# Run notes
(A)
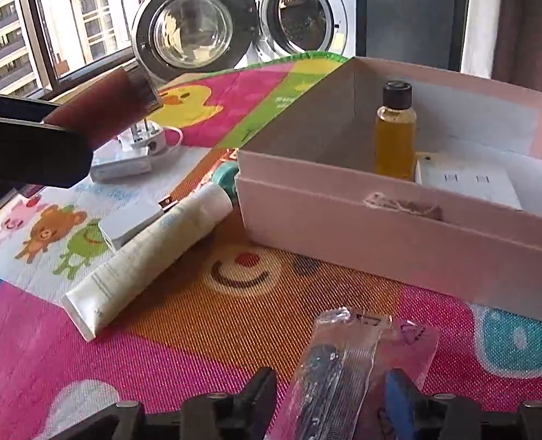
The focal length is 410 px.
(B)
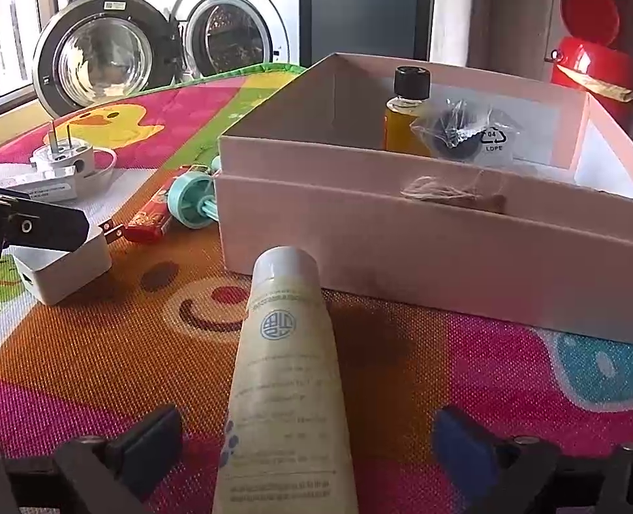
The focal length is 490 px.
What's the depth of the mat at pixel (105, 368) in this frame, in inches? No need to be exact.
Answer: 7
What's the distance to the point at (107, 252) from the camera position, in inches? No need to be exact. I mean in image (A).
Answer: 11
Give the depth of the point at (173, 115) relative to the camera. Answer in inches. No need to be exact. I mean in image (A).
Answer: 18
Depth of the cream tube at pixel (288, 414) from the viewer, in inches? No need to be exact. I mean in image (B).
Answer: 5
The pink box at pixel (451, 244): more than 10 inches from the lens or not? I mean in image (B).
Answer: No.
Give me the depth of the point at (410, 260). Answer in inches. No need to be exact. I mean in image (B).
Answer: 8
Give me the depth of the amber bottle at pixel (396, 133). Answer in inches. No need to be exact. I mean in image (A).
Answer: 11
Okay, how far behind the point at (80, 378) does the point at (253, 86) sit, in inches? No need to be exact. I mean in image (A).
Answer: 12
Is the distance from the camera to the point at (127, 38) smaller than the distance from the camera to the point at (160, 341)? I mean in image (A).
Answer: No.
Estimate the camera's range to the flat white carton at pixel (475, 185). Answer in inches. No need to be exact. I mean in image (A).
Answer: 10
